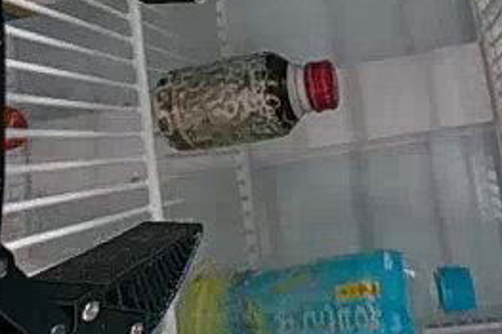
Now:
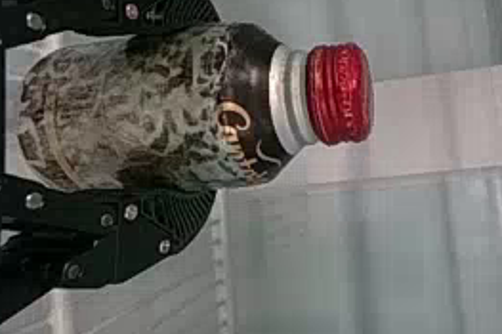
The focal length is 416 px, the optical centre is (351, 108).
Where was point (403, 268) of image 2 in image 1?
[398, 210]
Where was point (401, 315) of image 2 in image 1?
[398, 248]
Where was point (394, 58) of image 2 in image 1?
[383, 41]
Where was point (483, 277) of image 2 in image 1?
[461, 212]
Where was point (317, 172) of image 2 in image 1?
[325, 136]
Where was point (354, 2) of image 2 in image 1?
out of view
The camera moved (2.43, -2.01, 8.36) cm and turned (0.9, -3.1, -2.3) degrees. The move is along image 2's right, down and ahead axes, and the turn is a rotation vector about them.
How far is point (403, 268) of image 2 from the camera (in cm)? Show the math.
Match in image 1: (398, 210)
Lens distortion: small
With the camera's turn undone = (398, 210) rotated by (-0.9, 3.1, 2.3) degrees = (417, 220)
Shift in y = 220 - 268 = -48 px
Pixels from centre = 220 - 108 = 112 px
Depth = (focal length * move down - pixels from centre * move ahead) / shift = (416 * (-2.01) - 112 * 8.36) / (-48) = (-836.16 - 936.32) / (-48) = -1772.48 / (-48) = 36.9 cm
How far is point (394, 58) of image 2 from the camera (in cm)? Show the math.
Match in image 1: (383, 41)
Lens distortion: small
With the camera's turn undone = (383, 41) rotated by (-0.9, 3.1, 2.3) degrees = (408, 49)
Shift in x = 408 - 394 = 14 px
Pixels from centre = 408 - 351 = 57 px
Depth = (focal length * move right - pixels from centre * move ahead) / shift = (416 * 2.43 - 57 * 8.36) / 14 = (1010.88 - 476.52) / 14 = 534.36 / 14 = 38.2 cm
